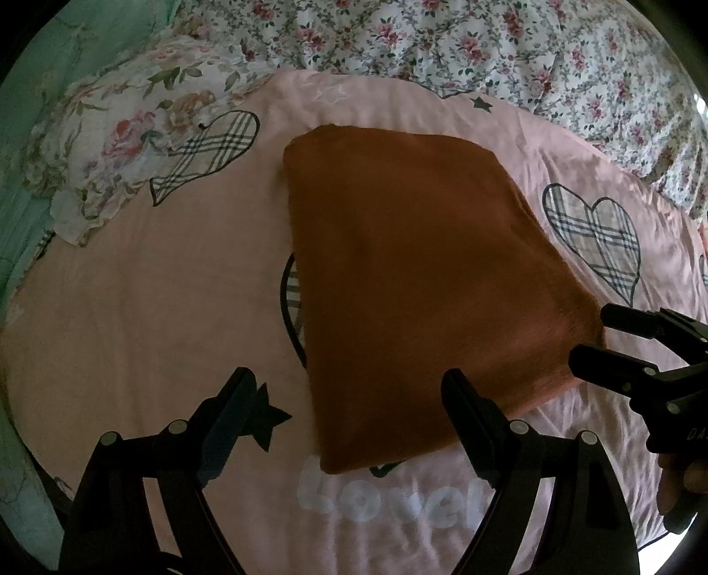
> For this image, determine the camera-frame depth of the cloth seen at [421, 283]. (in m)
0.178 m
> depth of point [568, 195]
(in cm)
28.2 cm
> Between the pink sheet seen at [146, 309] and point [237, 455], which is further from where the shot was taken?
The pink sheet seen at [146, 309]
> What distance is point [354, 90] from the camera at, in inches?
13.1 in
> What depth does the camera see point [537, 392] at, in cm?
14.9 cm
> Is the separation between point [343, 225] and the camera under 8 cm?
No
